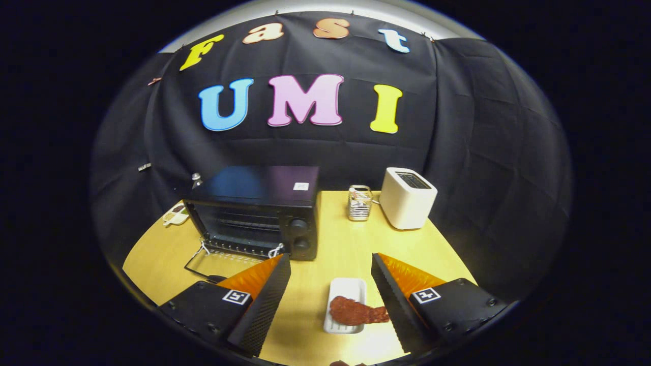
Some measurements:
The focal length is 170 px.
### The surface at <235, 148> nearer to the lens than the table at <346, 238>? Answer yes or no.
no

### From this vantage point, how far off is the small white tray at <347, 291>? Report lengths in m. Digits only.
0.265

### Give the 3D distance separating the small white tray at <347, 291> and the table at <346, 238>. Report lengths in m. Digits only.
0.212

### The surface at <419, 193> from the white toaster at <407, 196>, distance? Report lengths in m. Digits only.
0.037

